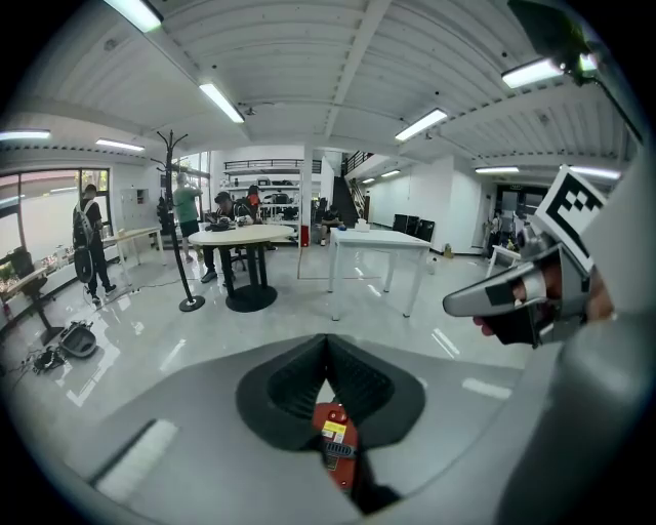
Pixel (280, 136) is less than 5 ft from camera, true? No.
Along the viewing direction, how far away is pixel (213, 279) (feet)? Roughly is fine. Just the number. 6
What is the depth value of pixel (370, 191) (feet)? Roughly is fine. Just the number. 22
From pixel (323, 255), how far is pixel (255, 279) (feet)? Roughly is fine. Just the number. 6
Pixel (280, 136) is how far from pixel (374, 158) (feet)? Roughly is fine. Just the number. 10
